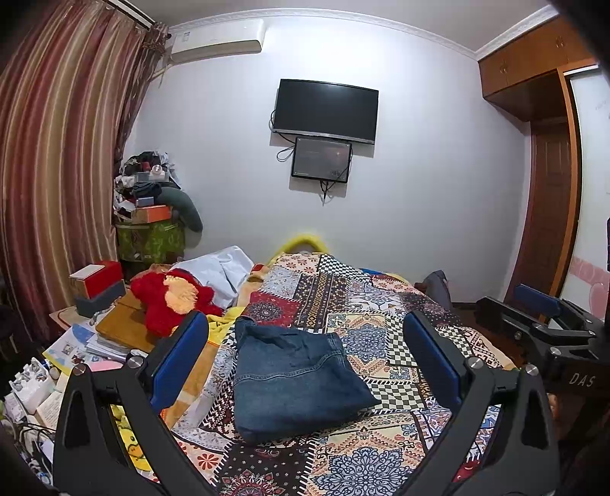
depth at pixel (306, 236) (metres): 1.8
estimated depth of pixel (135, 265) (metres): 1.5
nearer item, pixel (194, 273) vs pixel (154, 164): pixel (194, 273)
Euclidean pixel (154, 164)–pixel (135, 119) (metres): 0.7
